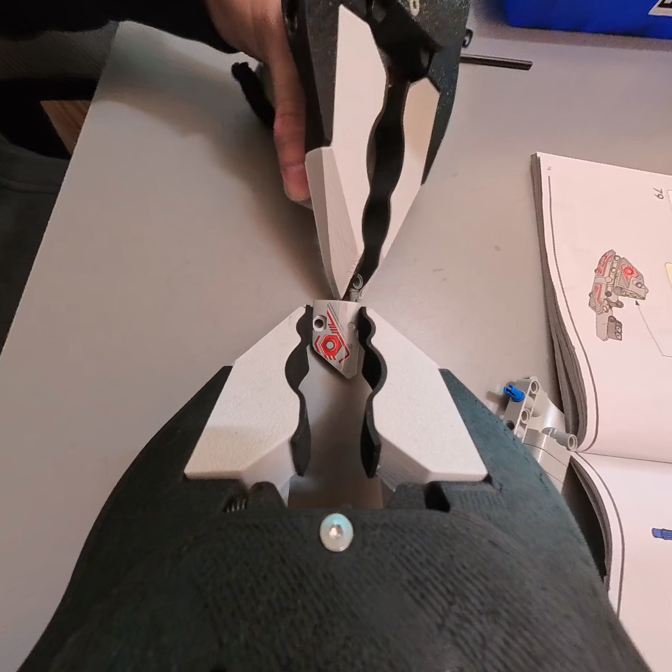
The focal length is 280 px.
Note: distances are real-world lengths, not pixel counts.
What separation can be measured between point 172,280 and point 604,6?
0.390 m

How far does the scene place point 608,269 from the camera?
17.4 centimetres

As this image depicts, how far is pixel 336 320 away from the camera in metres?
0.142

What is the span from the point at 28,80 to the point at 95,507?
0.332 metres

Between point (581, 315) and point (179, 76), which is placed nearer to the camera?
point (581, 315)

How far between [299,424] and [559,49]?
36.4cm

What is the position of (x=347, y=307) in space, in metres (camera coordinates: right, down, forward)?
(0.006, -0.014, 0.141)

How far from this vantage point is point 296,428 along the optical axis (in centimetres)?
7.2

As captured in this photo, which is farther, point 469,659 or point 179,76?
point 179,76

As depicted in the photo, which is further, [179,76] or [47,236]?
[179,76]

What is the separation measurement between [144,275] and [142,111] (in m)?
0.120

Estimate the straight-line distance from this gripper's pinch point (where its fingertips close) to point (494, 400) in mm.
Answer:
97

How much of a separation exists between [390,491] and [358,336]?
0.073 metres

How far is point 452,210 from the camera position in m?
0.182

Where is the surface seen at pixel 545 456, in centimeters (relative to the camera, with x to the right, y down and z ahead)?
(9.6, 5.5, 12.9)

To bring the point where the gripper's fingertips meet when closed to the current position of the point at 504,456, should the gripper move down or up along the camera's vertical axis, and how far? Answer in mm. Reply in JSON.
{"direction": "down", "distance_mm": 43}

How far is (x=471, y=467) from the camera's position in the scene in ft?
0.211

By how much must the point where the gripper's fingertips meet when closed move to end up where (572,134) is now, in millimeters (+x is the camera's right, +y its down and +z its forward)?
(175, -135, 56)

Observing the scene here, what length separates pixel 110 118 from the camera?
0.591 ft

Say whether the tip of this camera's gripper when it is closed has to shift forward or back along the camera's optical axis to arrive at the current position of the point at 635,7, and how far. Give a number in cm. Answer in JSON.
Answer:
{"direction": "forward", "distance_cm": 7.4}

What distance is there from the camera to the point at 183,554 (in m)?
0.047

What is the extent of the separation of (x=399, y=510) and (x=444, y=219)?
0.175 metres

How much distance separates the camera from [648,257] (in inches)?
7.09

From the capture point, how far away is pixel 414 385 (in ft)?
0.284

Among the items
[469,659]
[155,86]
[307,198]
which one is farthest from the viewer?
[155,86]

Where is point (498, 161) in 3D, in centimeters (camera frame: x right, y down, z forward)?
(11.3, -12.1, 19.6)

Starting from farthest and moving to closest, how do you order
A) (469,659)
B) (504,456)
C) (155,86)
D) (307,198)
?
(155,86) > (307,198) > (504,456) > (469,659)
